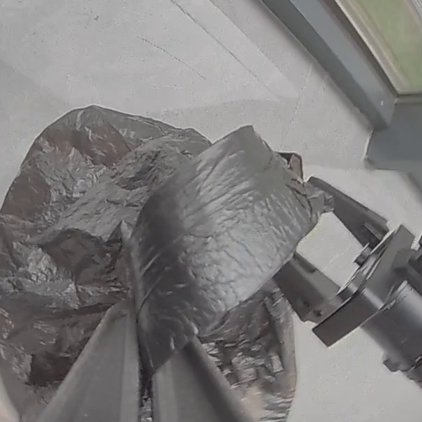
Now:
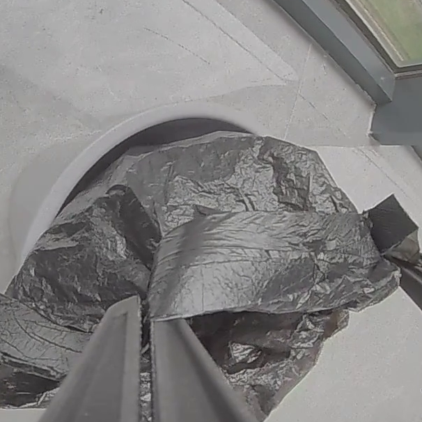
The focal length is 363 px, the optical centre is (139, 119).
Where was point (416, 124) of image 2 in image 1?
[412, 153]
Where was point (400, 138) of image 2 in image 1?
[395, 164]
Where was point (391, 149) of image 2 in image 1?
[385, 174]
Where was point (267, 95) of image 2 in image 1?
[263, 113]
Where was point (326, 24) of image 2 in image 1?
[328, 44]
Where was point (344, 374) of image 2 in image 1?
[320, 397]
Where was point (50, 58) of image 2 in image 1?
[40, 64]
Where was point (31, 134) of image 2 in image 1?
[15, 142]
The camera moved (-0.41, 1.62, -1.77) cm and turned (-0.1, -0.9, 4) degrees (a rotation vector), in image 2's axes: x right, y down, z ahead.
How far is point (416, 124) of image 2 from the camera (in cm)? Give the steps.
Match in image 1: (412, 153)
Lens distortion: too large to triangulate
Depth: about 64.0 cm
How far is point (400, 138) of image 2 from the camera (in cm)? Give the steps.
Match in image 1: (395, 164)
Lens distortion: too large to triangulate
Depth: about 68.0 cm
